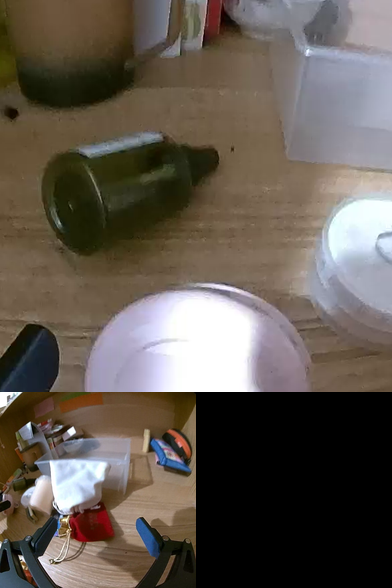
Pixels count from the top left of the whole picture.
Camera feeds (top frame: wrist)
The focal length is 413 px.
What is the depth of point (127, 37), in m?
0.263
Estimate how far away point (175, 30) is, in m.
0.260
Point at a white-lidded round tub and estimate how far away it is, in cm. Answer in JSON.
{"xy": [388, 258], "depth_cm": 14.9}
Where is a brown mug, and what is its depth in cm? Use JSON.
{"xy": [77, 13], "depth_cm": 22.4}
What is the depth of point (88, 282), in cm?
16.9
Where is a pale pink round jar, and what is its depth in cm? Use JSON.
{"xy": [199, 391], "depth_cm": 9.3}
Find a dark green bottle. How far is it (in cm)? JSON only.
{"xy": [123, 190], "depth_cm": 15.5}
